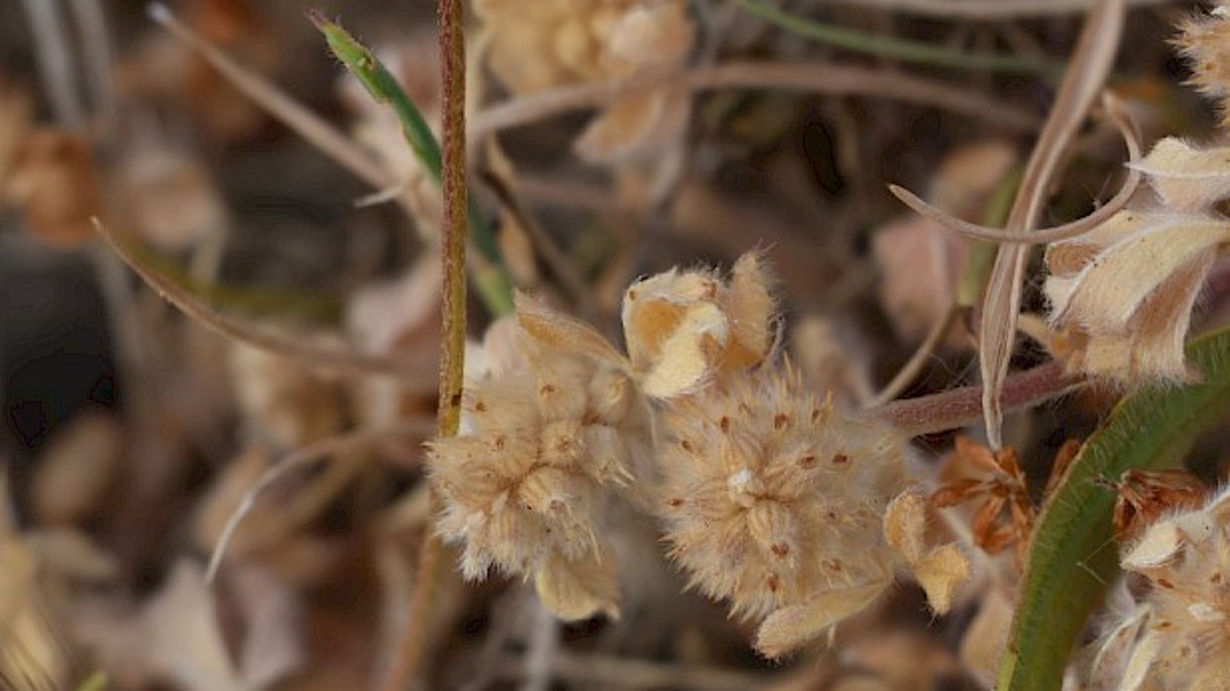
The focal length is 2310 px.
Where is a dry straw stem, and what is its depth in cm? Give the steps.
Location: (751, 78)
Edge pixels: (472, 122), (1023, 110)
Size in the image = √((1023 - 472)² + (122 - 110)²) = 551 px
Real size ≈ 2.9 cm
Distance from the camera = focal length · real size / size in the image = 2310 · 2.9 / 551 = 12.2 cm
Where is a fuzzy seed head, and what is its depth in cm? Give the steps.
Location: (540, 466)
Edge pixels: (544, 322), (544, 602)
Size in the image = 602 - 322 = 280 px
Real size ≈ 1.1 cm
Distance from the camera = focal length · real size / size in the image = 2310 · 1.1 / 280 = 9.1 cm
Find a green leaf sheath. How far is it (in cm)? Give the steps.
Location: (424, 154)
Edge pixels: (320, 14), (512, 306)
Size in the image = √((512 - 320)² + (306 - 14)²) = 349 px
Real size ≈ 1.5 cm
Distance from the camera = focal length · real size / size in the image = 2310 · 1.5 / 349 = 9.9 cm
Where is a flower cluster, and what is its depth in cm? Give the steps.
Location: (705, 476)
Edge pixels: (466, 408), (965, 560)
Size in the image = √((965 - 466)² + (560 - 408)²) = 522 px
Real size ≈ 2.0 cm
Distance from the camera = focal length · real size / size in the image = 2310 · 2.0 / 522 = 8.9 cm
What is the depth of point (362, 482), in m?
0.135
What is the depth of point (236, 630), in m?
0.130
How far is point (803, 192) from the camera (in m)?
0.133
